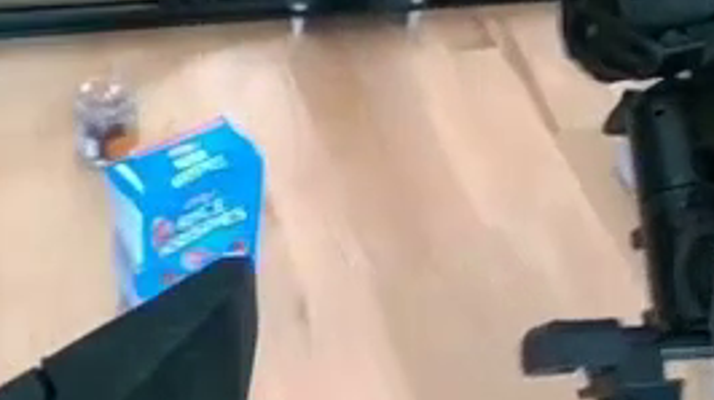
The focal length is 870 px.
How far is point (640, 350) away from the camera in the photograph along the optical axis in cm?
37.6

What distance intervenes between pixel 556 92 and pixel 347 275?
0.274 metres

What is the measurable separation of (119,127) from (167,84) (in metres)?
0.089

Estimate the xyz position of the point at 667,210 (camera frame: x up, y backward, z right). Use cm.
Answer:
(-0.5, -39.9, 14.5)

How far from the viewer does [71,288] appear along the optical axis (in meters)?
0.556

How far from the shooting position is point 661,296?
0.402 m

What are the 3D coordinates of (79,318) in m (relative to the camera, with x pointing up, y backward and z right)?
(-0.070, -0.543, -0.167)

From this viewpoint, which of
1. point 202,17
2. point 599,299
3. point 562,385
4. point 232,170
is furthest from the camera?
point 202,17

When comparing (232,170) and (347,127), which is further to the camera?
(347,127)

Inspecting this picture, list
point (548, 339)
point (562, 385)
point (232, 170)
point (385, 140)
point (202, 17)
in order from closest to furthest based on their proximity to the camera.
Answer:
point (548, 339) < point (232, 170) < point (562, 385) < point (385, 140) < point (202, 17)

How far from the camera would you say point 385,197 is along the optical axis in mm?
638

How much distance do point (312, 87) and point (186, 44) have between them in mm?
109

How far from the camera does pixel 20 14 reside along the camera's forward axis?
0.687 metres

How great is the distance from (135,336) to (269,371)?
1.520ft

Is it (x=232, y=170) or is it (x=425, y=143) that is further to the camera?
(x=425, y=143)

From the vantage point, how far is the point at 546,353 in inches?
14.91

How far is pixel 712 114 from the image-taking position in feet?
1.242

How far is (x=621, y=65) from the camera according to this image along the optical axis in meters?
0.413

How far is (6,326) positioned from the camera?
533 mm

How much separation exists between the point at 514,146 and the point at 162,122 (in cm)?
27.1

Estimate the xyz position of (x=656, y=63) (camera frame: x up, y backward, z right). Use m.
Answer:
(0.063, -0.393, 0.139)

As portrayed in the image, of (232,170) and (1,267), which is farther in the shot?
(1,267)

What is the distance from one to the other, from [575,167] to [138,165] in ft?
1.205
